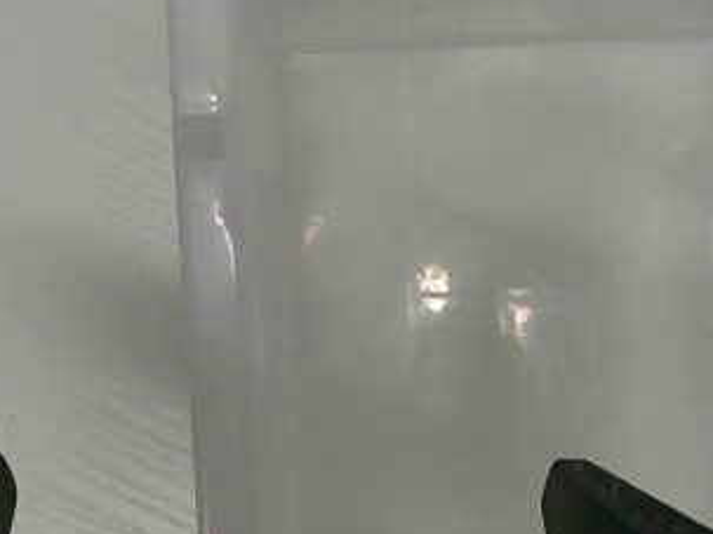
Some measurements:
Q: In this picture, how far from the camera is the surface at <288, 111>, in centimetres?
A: 21.9
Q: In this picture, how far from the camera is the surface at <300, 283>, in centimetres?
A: 22.1
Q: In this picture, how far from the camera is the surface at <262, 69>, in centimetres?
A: 21.7
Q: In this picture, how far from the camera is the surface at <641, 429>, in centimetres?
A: 22.0
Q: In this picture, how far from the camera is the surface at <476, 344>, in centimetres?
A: 22.1
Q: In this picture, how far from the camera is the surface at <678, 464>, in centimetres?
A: 22.0
